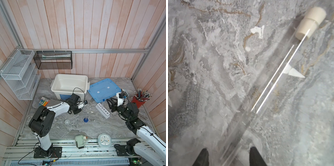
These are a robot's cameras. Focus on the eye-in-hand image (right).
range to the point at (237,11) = 124 millimeters
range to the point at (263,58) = 122 millimeters
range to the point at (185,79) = 121 millimeters
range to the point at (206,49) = 122 millimeters
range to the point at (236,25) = 123 millimeters
